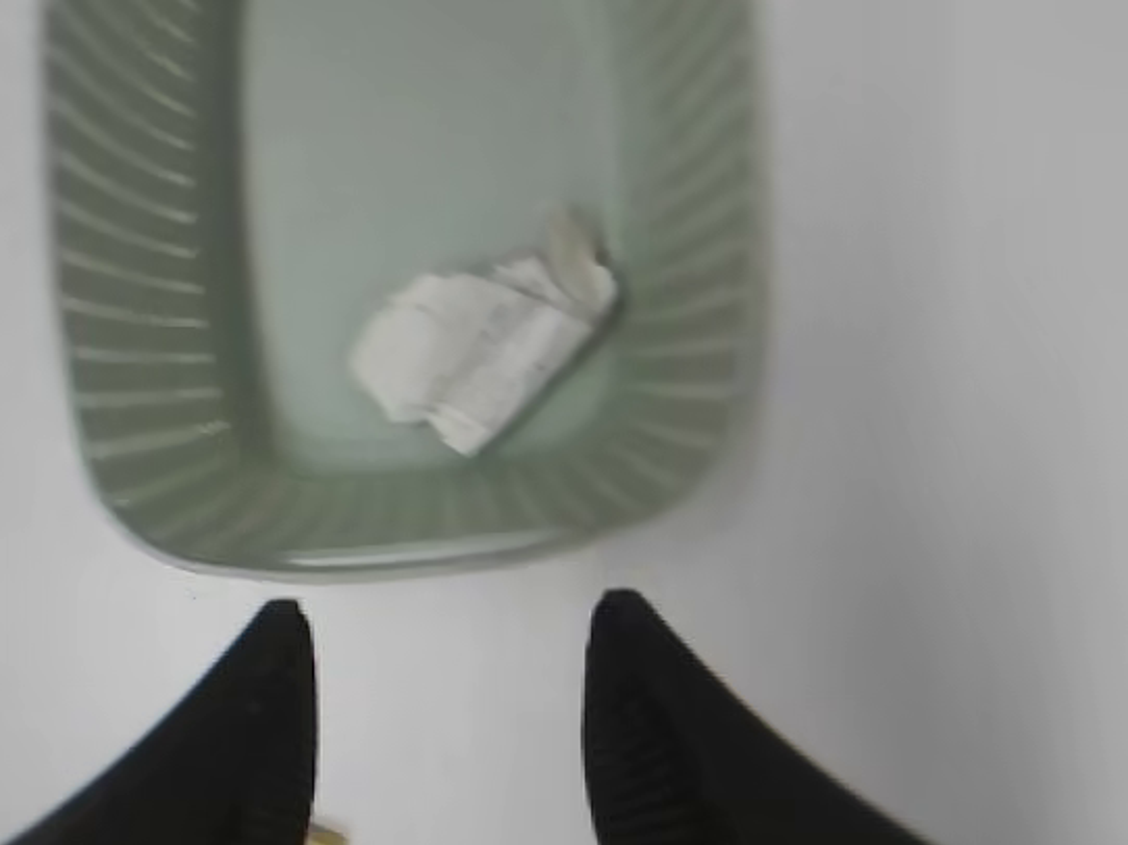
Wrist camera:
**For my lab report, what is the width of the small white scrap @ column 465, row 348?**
~4 centimeters

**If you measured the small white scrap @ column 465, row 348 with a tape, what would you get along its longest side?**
~8 centimeters

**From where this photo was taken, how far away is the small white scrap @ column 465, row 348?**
~29 centimeters

